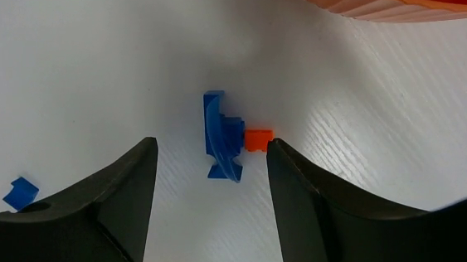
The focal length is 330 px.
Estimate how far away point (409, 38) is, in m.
0.168
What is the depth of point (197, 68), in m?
0.188
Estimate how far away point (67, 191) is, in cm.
8.7
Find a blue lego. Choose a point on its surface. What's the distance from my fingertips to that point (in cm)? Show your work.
Where the fingertips would meet: pixel (211, 145), depth ~ 14.9 cm
Blue lego: pixel (24, 192), depth ~ 21.8 cm
Ahead = object depth - fingertip depth = 21.8 - 14.9 = 6.9 cm
Right of the fingertips ~ -12.7 cm
Down from the fingertips ~ 4.3 cm
Straight-line distance = sqrt(ahead**2 + right**2 + down**2) = sqrt(6.9**2 + (-12.7)**2 + 4.3**2) = 15.1 cm
